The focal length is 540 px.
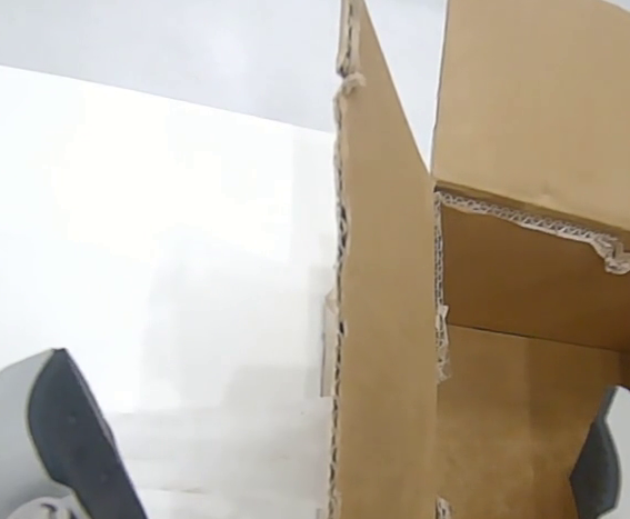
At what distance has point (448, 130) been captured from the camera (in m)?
0.263

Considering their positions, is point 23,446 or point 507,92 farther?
point 507,92

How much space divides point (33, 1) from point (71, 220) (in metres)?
1.012

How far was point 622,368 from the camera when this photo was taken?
0.441 meters

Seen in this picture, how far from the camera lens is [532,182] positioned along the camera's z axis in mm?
272

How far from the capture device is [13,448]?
82 millimetres

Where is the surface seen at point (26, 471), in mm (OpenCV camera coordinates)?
(-46, 33, 80)

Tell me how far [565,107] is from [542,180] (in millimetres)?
44

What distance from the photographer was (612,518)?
77 mm

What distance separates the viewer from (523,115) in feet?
0.913

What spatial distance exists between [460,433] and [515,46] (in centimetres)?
25.1

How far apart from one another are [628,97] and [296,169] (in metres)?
0.229

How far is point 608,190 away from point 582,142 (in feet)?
0.094

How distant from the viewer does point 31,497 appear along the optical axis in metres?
0.079

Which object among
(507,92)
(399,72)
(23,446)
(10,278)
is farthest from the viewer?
(399,72)

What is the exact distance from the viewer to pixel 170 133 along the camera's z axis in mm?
413

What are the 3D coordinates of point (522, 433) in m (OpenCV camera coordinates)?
(0.162, 0.133, 0.389)

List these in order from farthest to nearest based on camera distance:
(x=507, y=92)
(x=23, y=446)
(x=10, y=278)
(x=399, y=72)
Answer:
1. (x=399, y=72)
2. (x=10, y=278)
3. (x=507, y=92)
4. (x=23, y=446)

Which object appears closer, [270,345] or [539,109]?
[539,109]

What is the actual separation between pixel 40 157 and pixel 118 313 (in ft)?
0.393

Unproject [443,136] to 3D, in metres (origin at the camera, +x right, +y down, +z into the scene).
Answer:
(0.061, -0.057, 0.262)

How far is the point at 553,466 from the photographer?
0.385 m

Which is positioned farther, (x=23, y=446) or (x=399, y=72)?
(x=399, y=72)
